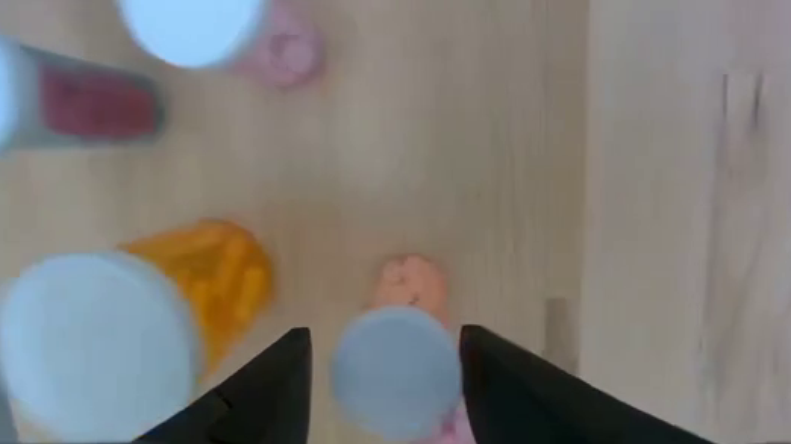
[request] If the robot picked up the small pink bottle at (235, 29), which horizontal direction would it need to carry it to reach the white cap at (97, 341)?
A) right
B) left
[reply] B
[request] Is the small pink bottle located up or down from the white cap at (97, 341), as seen in the picture?
A) down
B) up
[reply] B
